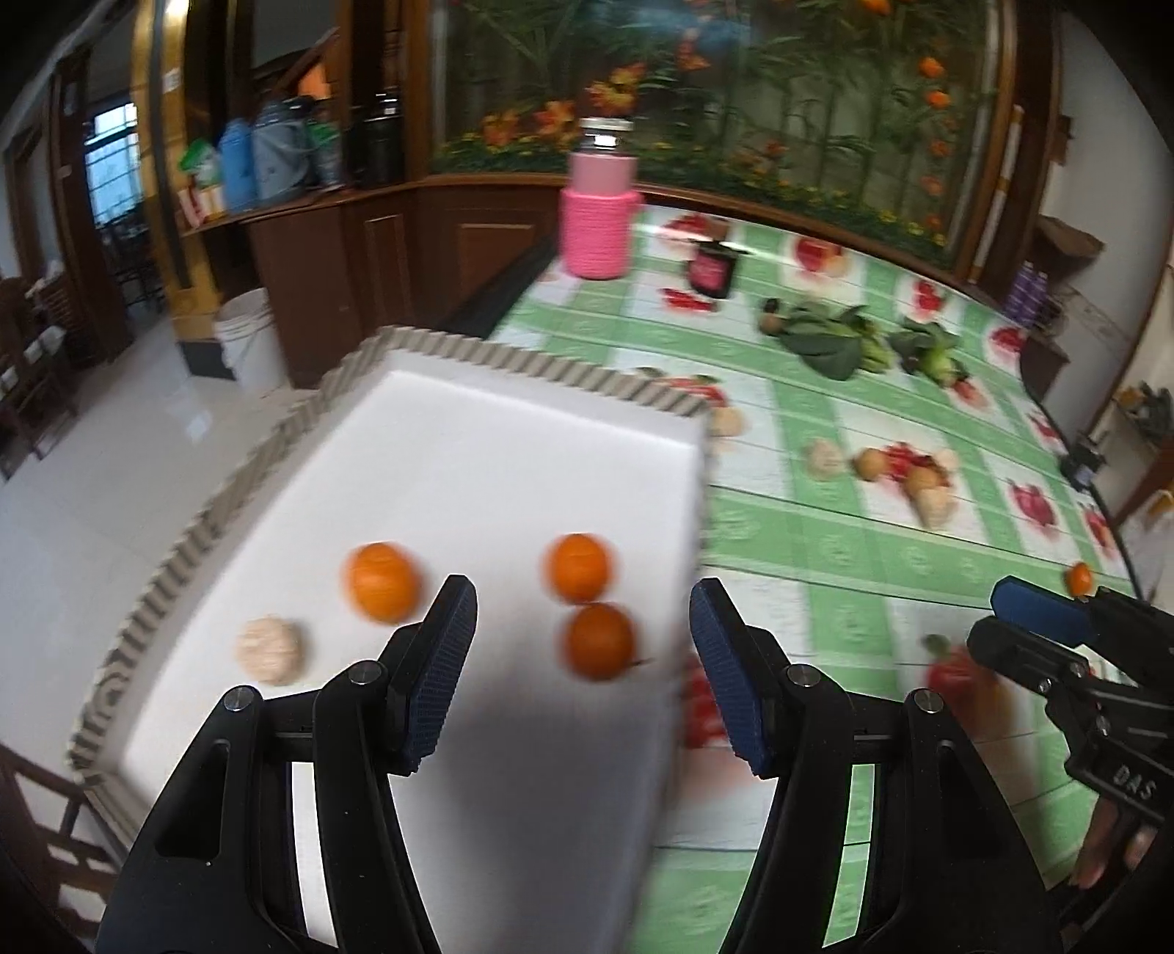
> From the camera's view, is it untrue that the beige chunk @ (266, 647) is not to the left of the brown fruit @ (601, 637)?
Yes.
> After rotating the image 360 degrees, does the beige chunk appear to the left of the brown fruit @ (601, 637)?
Yes.
